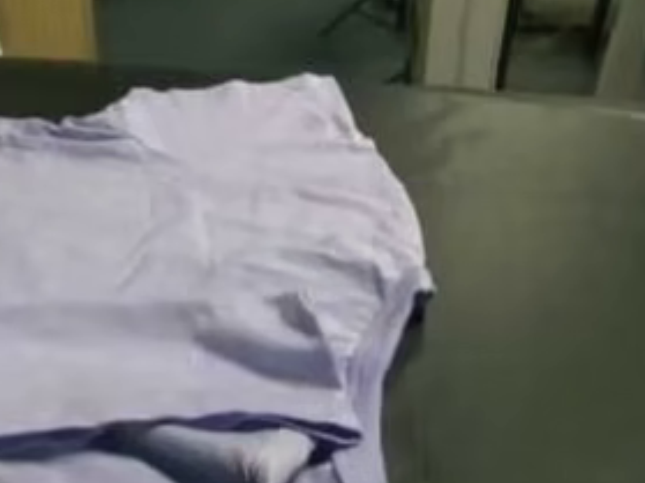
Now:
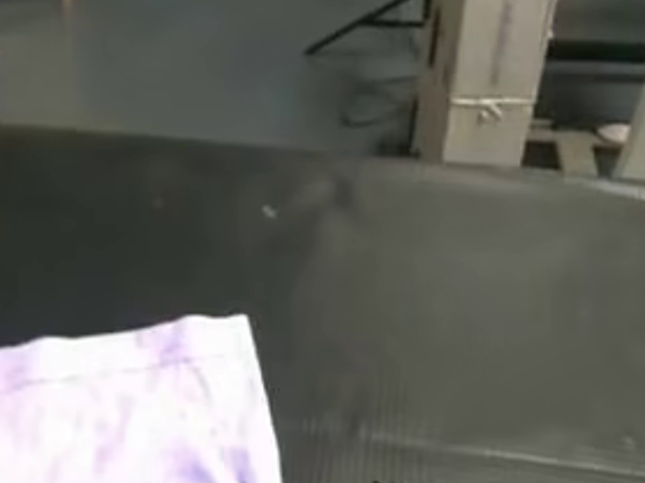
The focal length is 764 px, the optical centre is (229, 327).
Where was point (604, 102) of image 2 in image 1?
hidden
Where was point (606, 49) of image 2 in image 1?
hidden
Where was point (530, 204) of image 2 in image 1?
[425, 97]
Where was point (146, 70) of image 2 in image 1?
hidden
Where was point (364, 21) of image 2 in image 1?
hidden
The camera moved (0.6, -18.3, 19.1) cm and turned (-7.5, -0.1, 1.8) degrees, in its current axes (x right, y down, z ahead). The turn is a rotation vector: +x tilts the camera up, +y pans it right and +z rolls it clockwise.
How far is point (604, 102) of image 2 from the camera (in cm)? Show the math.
In image 1: hidden, so can't triangulate
Depth by eye ≈ 189.0 cm
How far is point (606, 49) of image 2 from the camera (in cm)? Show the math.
In image 1: hidden, so can't triangulate
Depth by eye ≈ 191.4 cm
